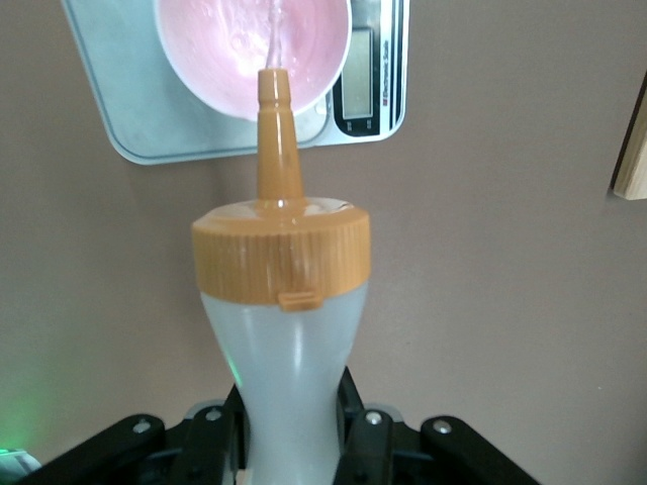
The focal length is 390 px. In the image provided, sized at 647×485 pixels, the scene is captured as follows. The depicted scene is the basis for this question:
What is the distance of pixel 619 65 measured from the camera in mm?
299

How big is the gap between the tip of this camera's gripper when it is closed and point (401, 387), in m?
0.324

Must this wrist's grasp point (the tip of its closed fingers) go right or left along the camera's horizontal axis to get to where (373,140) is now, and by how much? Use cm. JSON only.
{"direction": "right", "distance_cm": 4.6}

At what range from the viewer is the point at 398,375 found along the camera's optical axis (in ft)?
1.454

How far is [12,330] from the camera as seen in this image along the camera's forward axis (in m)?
0.356

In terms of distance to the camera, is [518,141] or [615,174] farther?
[615,174]

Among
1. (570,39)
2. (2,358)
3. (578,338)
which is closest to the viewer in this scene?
(570,39)

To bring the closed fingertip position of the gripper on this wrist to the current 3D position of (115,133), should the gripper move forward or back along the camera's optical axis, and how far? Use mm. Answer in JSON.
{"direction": "forward", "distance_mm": 85}

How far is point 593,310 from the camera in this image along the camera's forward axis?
0.429 metres

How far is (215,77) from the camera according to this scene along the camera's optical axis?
6.57 inches

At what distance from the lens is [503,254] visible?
37.6cm

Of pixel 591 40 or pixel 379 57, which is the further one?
pixel 591 40

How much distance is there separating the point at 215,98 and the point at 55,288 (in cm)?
27.6

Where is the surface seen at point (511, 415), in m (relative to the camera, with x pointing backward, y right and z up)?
(-0.505, 0.241, -0.224)

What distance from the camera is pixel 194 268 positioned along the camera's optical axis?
0.350 metres

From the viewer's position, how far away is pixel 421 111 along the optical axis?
30.0cm

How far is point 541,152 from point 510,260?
10.7 cm

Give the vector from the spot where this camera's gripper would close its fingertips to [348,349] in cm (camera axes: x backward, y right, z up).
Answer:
(3.5, 1.8, 2.5)

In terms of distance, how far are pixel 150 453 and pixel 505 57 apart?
1.059 feet

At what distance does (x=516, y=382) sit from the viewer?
473 mm

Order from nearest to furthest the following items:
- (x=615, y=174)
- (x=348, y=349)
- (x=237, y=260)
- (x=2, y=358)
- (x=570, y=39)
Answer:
1. (x=237, y=260)
2. (x=348, y=349)
3. (x=570, y=39)
4. (x=615, y=174)
5. (x=2, y=358)

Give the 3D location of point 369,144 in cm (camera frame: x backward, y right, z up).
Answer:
(-30.9, 3.4, 7.8)

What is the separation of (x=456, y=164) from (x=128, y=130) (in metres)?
0.247

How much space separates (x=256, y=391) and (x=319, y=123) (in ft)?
0.624

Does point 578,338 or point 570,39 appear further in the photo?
point 578,338

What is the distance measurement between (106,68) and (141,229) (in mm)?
133

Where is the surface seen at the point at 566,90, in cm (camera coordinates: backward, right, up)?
(-30.4, 18.9, 12.1)
